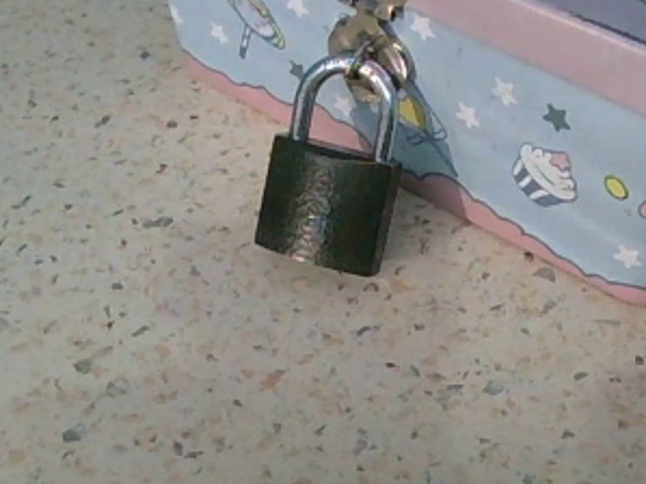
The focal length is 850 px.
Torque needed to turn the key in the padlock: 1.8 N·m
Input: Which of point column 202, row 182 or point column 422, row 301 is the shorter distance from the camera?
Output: point column 422, row 301
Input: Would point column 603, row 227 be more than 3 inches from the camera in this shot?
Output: yep
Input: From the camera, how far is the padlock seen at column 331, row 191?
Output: 7.9 inches
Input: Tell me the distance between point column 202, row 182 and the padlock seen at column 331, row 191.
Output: 2.0 inches
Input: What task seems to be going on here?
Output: It looks like the task involves locking or unlocking the box with the padlock, though no action is plainly visible.
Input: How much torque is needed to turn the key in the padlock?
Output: Turning the key in the padlock takes 1.8 N·m of torque.
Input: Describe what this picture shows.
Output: A dark padlock with a silver shackle hangs from the metal clasp of a light blue and pink box decorated with stars and a cupcake, on a speckled cream surface.
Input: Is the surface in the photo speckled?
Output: Yes, the surface is covered in small speckles.
